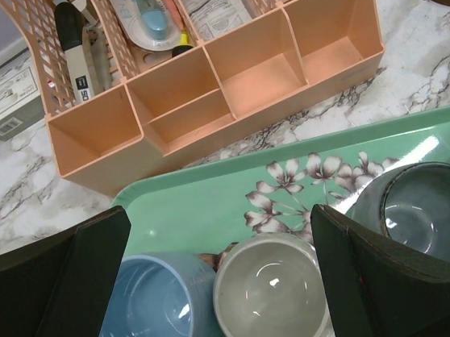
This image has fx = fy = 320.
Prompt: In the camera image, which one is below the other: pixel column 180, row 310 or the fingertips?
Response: pixel column 180, row 310

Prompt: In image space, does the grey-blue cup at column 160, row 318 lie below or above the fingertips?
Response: below

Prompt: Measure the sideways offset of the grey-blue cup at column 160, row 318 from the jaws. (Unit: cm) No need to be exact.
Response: left: 6

